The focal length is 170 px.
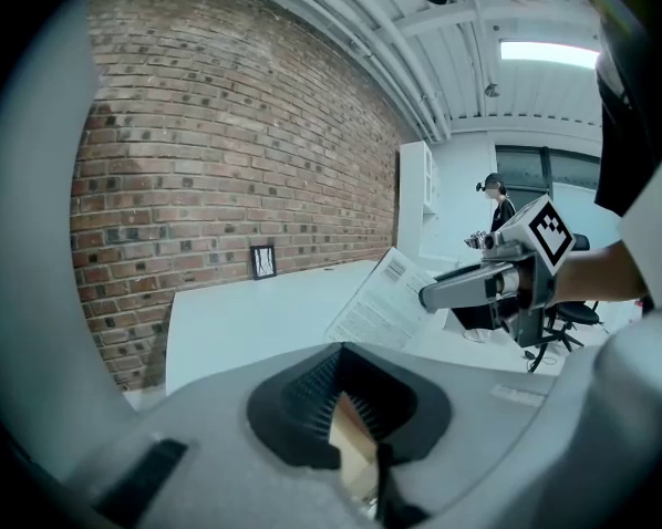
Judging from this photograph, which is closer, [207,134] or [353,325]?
[353,325]

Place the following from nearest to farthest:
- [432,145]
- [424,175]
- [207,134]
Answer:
[207,134] → [424,175] → [432,145]

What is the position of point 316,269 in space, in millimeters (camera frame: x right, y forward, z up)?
(-87, 977, -29)

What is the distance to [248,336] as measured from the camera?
1.108 ft

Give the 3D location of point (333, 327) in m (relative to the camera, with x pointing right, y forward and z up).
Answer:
(0.003, 0.181, -0.070)

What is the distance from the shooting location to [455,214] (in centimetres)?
207.2

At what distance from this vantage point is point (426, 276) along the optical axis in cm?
17.3

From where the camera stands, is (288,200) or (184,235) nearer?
(184,235)

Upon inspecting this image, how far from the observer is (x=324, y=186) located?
0.956m

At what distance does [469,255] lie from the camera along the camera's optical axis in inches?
78.62

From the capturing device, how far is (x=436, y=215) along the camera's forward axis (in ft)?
6.336

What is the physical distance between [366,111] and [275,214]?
4.096 feet

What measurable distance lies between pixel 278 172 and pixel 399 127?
5.697 feet

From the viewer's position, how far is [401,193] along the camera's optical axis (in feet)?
5.059

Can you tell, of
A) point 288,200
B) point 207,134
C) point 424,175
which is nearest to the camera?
point 207,134

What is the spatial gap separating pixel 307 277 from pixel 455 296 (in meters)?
0.717

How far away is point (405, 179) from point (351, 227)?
2.923 feet

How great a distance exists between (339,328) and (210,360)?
264mm

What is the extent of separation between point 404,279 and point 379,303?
1.55 inches

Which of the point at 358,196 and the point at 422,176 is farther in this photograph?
the point at 422,176

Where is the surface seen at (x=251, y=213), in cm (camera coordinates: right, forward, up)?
(-35.0, 69.0, 22.7)

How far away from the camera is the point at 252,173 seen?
0.654 metres

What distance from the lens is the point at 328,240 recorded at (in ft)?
3.425
